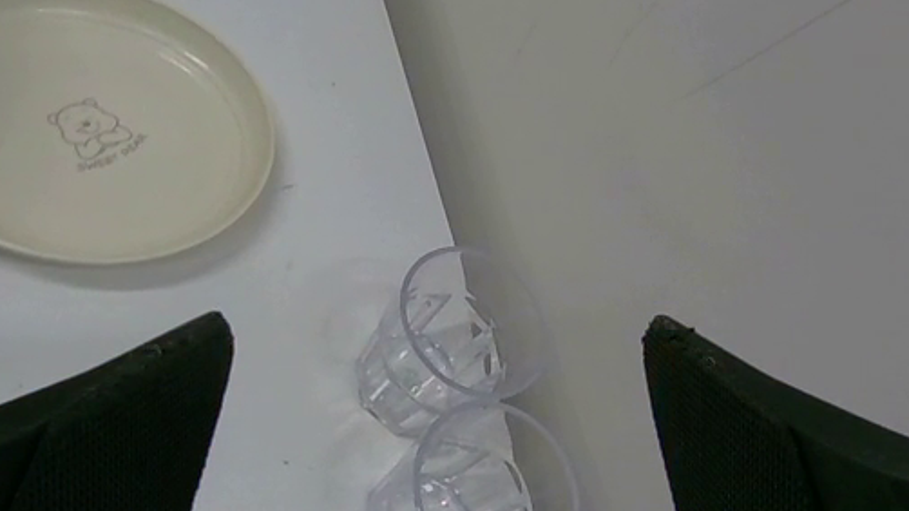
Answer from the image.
Query: Figure out whether the cream-white plate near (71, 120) lies left or right of the hand.
Result: left
Query: Along the gripper's forward direction, how far do the fingertips have left to the cream-white plate? In centimetres, please.
Result: 22.9 centimeters
